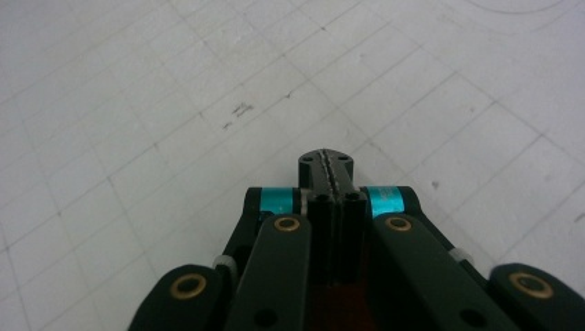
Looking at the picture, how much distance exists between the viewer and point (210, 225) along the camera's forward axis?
0.11 m

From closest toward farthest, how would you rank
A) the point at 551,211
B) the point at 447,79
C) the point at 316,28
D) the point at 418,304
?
the point at 418,304, the point at 551,211, the point at 447,79, the point at 316,28

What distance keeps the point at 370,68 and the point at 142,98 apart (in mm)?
106

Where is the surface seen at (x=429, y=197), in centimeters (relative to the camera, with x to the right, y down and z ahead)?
(4.9, 1.2, 10.6)

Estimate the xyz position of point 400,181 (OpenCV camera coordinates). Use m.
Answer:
(0.040, 0.006, 0.109)

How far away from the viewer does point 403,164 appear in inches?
4.40

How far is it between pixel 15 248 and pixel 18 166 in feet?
0.13

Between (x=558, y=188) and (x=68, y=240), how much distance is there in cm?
18.3

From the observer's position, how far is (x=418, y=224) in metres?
0.07

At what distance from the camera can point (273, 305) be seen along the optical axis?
48 mm

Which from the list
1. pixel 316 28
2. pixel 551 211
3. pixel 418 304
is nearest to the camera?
pixel 418 304

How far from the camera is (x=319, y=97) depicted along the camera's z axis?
128 mm

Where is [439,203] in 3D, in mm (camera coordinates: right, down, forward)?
(51, 13, 105)

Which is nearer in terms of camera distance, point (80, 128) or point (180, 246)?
point (180, 246)

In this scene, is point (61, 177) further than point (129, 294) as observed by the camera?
Yes

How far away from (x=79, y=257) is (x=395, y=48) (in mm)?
157

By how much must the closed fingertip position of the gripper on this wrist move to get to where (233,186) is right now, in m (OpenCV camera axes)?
(-0.032, 0.002, 0.006)

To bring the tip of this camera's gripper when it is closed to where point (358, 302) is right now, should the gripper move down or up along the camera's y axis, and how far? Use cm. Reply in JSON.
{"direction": "down", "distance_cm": 3.2}

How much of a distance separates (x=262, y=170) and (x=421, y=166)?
0.196 feet

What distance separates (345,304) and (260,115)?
0.264ft

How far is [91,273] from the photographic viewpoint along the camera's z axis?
11.3 centimetres

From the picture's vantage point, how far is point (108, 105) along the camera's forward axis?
144mm

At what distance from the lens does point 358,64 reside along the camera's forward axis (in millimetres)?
132

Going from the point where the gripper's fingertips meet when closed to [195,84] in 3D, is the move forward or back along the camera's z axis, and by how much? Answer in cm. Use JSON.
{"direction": "forward", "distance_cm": 2.8}

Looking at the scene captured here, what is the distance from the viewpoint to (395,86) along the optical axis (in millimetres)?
125

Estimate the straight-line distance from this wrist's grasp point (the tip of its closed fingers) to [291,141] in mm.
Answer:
21

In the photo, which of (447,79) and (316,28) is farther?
(316,28)
